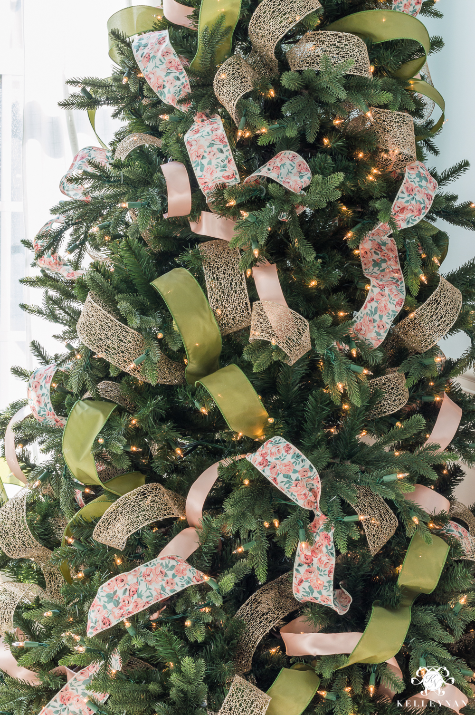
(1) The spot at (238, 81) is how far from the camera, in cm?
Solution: The depth is 91.2 centimetres.
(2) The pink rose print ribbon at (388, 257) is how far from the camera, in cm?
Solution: The depth is 98.1 centimetres.
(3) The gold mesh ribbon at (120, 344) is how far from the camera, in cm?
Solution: The depth is 90.7 centimetres.
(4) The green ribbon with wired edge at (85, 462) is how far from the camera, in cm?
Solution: The depth is 91.7 centimetres.
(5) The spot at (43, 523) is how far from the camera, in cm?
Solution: The depth is 109.2 centimetres.
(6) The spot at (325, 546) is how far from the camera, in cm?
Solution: The depth is 85.3 centimetres.
